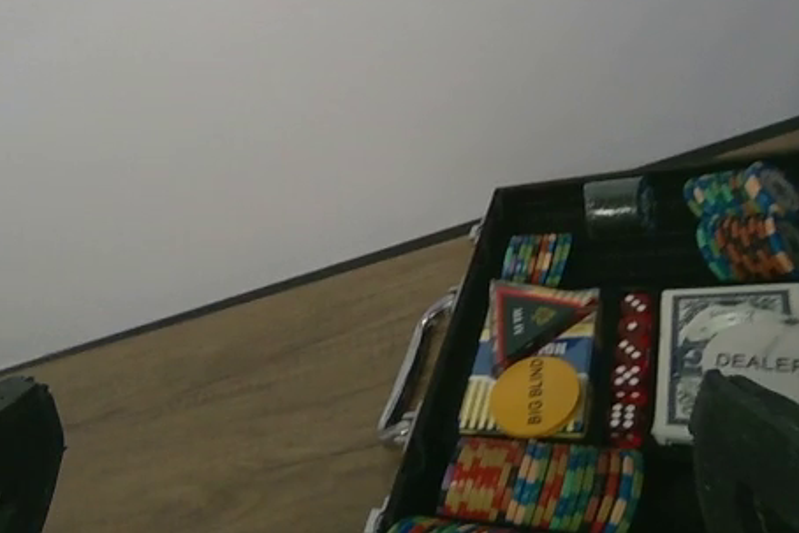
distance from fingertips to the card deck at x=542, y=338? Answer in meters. 0.298
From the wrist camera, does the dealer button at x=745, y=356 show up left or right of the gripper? right
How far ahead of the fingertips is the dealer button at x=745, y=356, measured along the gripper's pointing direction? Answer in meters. 0.170
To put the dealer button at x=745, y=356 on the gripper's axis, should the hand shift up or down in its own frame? down
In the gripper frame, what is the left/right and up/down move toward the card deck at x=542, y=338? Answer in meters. right 0.093 / down 0.168
